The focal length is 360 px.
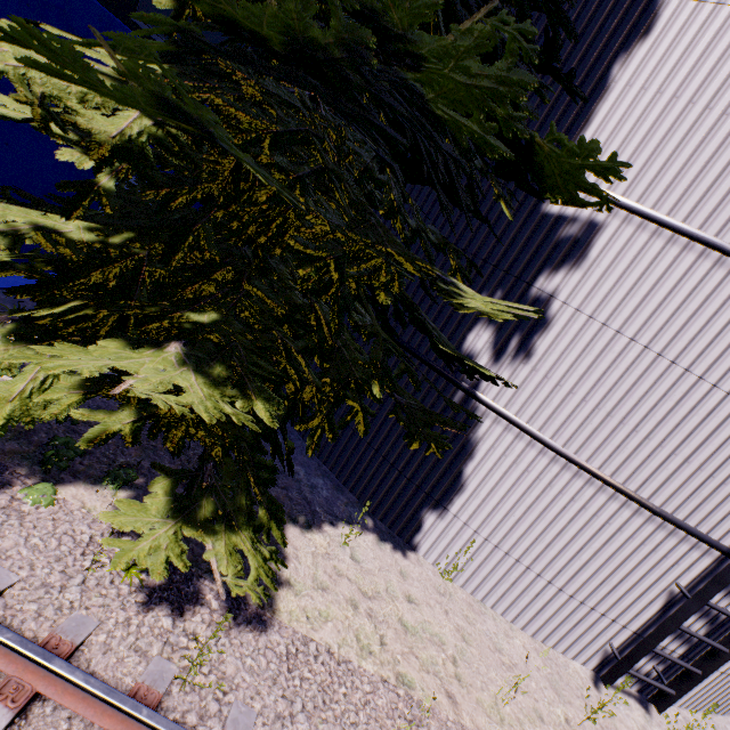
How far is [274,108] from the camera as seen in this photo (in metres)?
3.78

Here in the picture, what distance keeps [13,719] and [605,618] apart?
690 cm

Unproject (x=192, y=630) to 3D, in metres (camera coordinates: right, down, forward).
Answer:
(-1.63, 2.50, 3.44)

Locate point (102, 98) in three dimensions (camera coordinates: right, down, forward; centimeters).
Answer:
(-205, -208, 285)

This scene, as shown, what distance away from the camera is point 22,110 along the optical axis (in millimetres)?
3967

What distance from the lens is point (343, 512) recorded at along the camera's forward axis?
6.09 metres

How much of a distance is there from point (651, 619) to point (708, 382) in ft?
12.1

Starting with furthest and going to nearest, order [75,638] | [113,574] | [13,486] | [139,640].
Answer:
[13,486] > [113,574] > [139,640] > [75,638]

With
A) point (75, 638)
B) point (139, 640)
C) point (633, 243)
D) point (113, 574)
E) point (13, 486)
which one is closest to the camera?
point (75, 638)

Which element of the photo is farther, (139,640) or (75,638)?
(139,640)

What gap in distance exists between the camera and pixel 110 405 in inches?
217

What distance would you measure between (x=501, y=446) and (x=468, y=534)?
1549mm

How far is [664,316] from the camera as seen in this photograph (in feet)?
15.0

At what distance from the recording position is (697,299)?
446 cm

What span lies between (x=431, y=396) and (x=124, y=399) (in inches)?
165

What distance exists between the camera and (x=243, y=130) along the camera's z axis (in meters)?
3.35

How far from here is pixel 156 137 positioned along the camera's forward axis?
10.2 feet

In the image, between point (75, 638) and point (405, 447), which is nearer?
point (75, 638)

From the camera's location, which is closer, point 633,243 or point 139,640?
point 139,640

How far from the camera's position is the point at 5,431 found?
3385mm

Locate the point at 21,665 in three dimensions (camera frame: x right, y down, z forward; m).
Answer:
(-2.42, 2.12, 2.57)

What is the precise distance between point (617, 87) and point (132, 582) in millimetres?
7924

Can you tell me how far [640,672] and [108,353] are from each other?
8.60 metres
